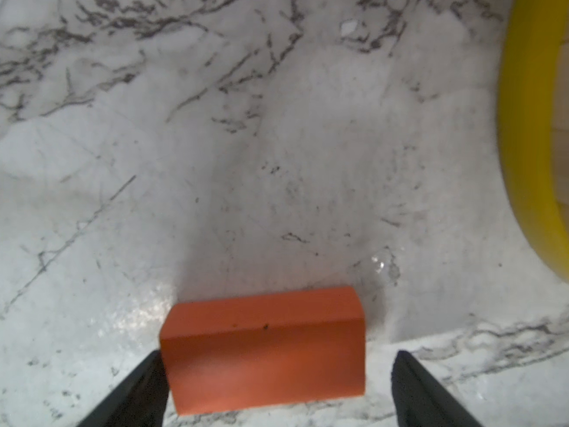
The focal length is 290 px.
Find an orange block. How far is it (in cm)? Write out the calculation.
Position in the image: (270, 349)
Opposite edges: (163, 361), (365, 340)
Apparent size = √((365 − 163)² + (361 − 340)²) = 203 px
Real size ≈ 6.0 cm
Distance = focal length × real size / apparent size = 290 × 6.0 / 203 = 8.6 cm
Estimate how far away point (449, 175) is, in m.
0.09
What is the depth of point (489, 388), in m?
0.11
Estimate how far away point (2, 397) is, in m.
0.11
